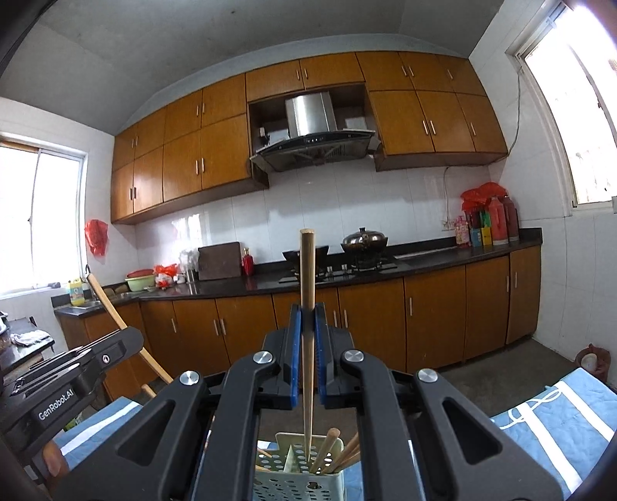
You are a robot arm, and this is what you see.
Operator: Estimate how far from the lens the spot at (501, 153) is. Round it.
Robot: I'd say 1.3 m.
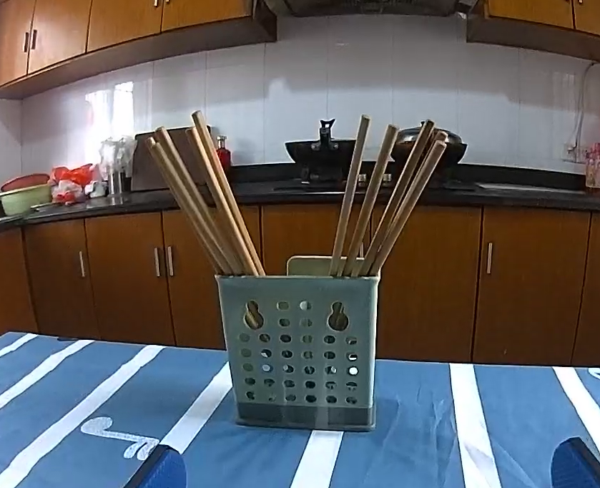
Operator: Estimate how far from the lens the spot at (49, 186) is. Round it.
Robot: I'd say 2.1 m.
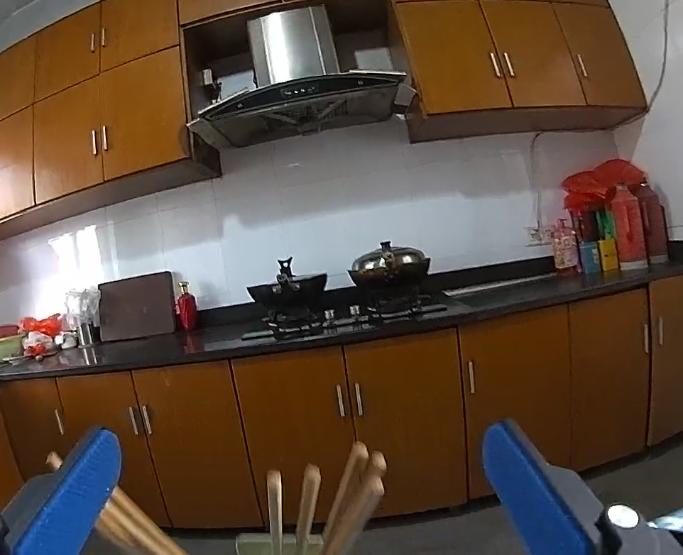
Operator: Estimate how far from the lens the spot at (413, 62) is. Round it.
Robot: I'd say 1.6 m.
